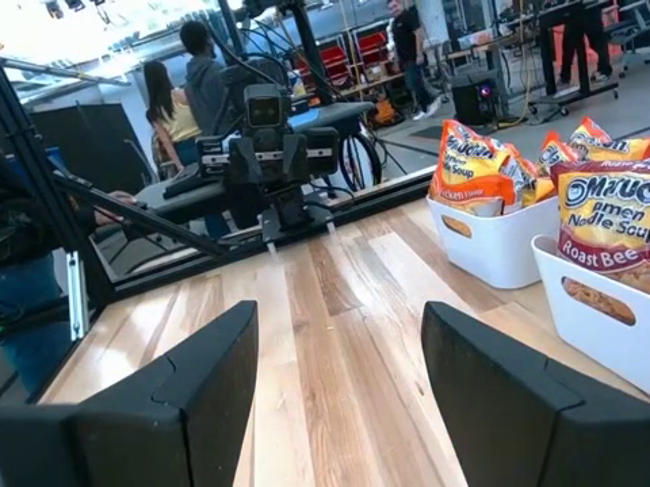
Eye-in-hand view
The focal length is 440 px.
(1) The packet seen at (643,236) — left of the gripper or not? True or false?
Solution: false
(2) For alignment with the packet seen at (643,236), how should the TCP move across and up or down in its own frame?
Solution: 7.2 in right, 1.0 in down
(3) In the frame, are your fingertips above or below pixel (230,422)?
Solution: above
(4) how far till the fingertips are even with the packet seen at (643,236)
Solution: approximately 5.4 in
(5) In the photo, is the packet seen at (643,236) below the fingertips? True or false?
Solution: false
